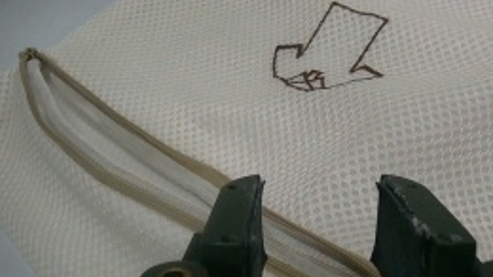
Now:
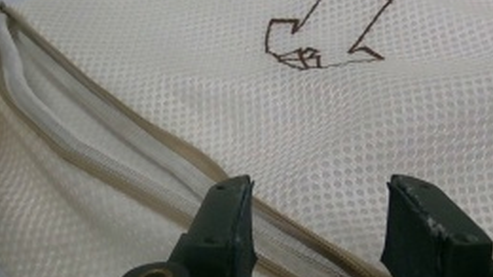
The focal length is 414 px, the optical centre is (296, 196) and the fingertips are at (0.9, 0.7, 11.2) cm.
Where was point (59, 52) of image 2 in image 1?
[88, 89]
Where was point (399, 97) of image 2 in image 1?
[397, 111]
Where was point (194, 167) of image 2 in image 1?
[214, 187]
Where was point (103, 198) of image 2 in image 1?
[134, 215]
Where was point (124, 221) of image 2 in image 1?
[154, 235]
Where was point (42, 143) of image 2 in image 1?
[77, 166]
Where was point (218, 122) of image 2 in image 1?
[234, 145]
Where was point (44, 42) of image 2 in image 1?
[74, 82]
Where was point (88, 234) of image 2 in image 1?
[119, 247]
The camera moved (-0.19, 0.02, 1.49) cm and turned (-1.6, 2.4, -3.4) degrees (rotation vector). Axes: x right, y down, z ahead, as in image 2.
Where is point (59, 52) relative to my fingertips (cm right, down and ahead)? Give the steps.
Match in image 1: (88, 89)
Lens distortion: small, but the shift is too small to rely on once the turn is undone
Depth by eye: about 19.3 cm
Right of the camera: about -11.2 cm
Down from the camera: about -6.8 cm
Offset = (right, down, depth) - fingertips = (-11.2, -6.8, 19.3) - (0.9, 0.7, 11.2) = (-12.1, -7.5, 8.1) cm
Would closing now pinch that exact spot? no
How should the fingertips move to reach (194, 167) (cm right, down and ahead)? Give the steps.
Match in image 1: (214, 187)
Lens distortion: small
Without the rotation = (214, 187) rotated by (1.6, -2.4, 3.4) degrees = (197, 170)
Disparity in x = 197 - 194 = 3 px, too small to triangulate
Depth by eye: about 16.4 cm
Right of the camera = (x - centre x) * depth / focal length = (194 - 296) * 16.4 / 414 = -4.0 cm
Down from the camera = (y - centre y) * depth / focal length = (167 - 196) * 16.4 / 414 = -1.1 cm
Offset = (right, down, depth) - fingertips = (-4.0, -1.1, 16.4) - (0.9, 0.7, 11.2) = (-4.9, -1.8, 5.2) cm
Would closing now pinch that exact spot? no
